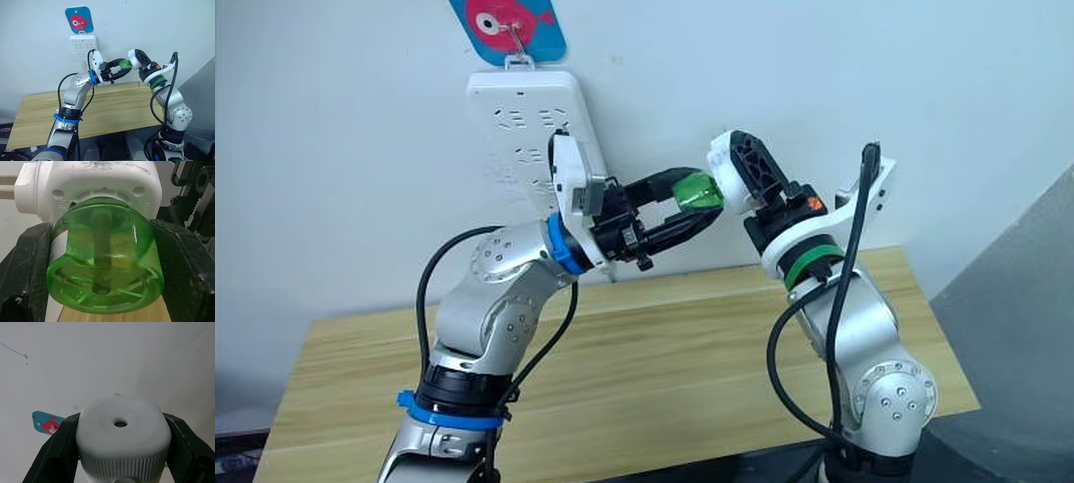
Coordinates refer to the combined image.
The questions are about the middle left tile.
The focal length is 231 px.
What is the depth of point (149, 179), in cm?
8.8
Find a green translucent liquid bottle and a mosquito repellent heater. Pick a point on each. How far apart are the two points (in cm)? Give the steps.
Green translucent liquid bottle: at (104, 258), depth ≈ 6.9 cm
Mosquito repellent heater: at (100, 171), depth ≈ 8.5 cm
Gap across the image ≈ 2.9 cm
Depth gap = 8.5 - 6.9 = 1.6 cm
Straight-line distance = sqrt(gap across the image^2 + depth gap^2) = sqrt(2.9^2 + 1.6^2) = 3.3 cm
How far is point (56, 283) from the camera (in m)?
0.08
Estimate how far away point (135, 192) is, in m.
0.09
